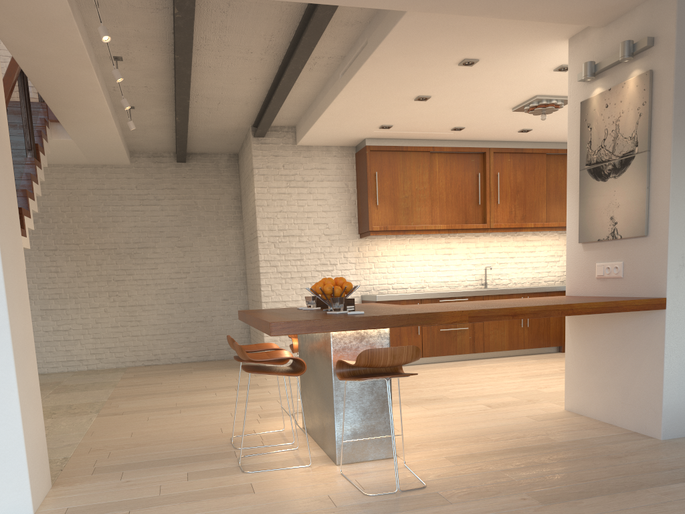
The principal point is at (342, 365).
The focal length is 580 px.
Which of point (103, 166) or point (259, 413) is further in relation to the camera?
point (103, 166)

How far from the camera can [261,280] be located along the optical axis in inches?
291

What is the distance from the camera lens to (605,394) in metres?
4.26

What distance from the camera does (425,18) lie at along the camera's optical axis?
387cm

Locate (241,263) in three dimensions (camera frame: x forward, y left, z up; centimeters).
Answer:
(881, 153, 155)

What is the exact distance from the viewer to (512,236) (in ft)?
27.1

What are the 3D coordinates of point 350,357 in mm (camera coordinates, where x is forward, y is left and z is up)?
(3489, -46, 52)

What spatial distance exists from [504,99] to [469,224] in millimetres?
1971

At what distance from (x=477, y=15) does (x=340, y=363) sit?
2.41m

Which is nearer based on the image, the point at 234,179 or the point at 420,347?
the point at 420,347

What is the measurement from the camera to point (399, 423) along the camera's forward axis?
451cm

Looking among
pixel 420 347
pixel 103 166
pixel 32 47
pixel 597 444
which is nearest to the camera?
pixel 597 444

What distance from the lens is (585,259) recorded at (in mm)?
4342

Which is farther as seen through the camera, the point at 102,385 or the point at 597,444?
the point at 102,385

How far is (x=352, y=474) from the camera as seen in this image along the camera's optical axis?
133 inches

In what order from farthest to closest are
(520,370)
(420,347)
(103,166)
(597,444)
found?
(103,166)
(420,347)
(520,370)
(597,444)

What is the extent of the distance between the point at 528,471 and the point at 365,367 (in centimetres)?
113

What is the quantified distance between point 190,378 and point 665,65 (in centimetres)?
568

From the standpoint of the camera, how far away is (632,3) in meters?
3.63

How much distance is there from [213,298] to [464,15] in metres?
5.87

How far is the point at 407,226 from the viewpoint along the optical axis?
734cm

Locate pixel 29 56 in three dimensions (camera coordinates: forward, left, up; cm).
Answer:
(433, 232, 230)

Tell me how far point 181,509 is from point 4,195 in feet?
5.96
